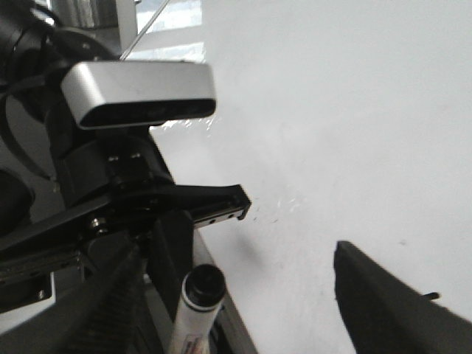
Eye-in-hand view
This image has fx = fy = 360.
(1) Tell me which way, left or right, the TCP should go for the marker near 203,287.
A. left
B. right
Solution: A
